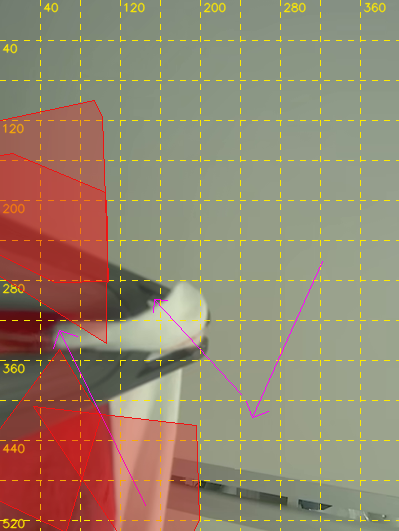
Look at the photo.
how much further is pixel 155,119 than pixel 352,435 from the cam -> About 125 mm
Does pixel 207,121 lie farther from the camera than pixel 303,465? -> Yes
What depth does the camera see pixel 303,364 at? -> About 503 mm
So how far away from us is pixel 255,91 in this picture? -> About 560 mm
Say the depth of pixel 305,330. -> About 507 mm
